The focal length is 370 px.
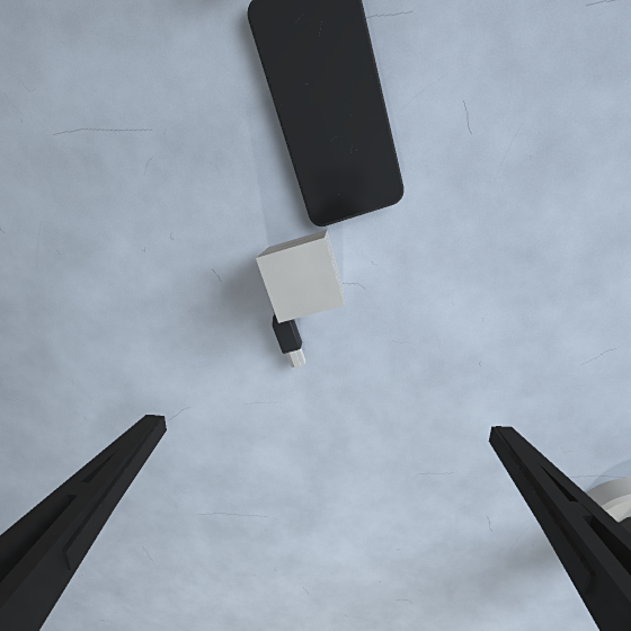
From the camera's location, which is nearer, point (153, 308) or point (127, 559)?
point (153, 308)

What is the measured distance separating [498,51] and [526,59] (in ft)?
0.06

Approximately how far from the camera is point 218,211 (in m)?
0.27

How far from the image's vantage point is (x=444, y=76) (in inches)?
9.21

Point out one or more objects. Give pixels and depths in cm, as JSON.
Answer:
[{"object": "cube", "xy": [301, 276], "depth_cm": 23.6}, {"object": "plug", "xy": [290, 340], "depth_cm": 28.5}, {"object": "phone", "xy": [328, 105], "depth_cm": 23.6}]

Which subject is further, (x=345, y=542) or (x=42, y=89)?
(x=345, y=542)

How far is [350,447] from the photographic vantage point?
0.33 metres

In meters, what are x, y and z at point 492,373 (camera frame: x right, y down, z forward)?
(0.144, 0.047, 0.300)

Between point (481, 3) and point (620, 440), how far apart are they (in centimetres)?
34.5

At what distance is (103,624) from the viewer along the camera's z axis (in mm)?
437

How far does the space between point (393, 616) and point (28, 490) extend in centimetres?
40.6

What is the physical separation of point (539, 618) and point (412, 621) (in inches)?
5.16

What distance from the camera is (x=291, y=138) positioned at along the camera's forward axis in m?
0.24

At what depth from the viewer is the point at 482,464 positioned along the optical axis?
0.33 metres

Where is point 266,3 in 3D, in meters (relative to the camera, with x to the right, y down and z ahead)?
(-0.029, -0.186, 0.220)

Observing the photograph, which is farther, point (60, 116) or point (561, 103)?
point (60, 116)

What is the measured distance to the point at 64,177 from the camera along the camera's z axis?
269 mm

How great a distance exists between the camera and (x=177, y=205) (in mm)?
271
